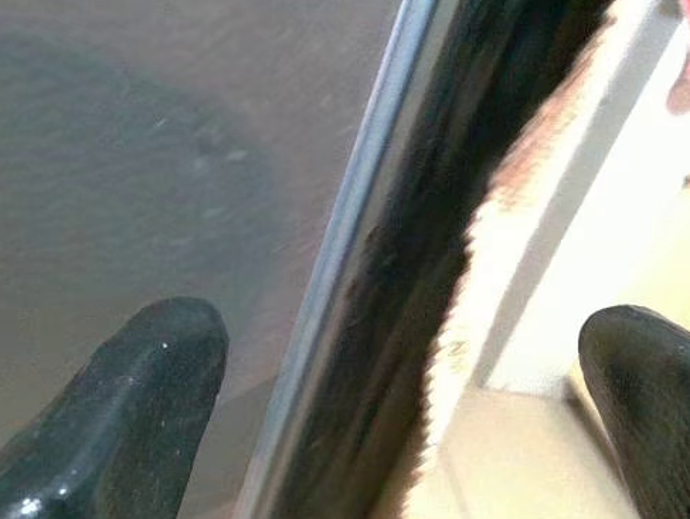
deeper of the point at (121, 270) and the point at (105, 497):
The point at (121, 270)
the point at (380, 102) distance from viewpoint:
3.8 inches
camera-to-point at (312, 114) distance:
3.8 inches
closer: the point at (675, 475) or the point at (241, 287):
The point at (675, 475)
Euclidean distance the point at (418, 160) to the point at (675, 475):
2.4 inches
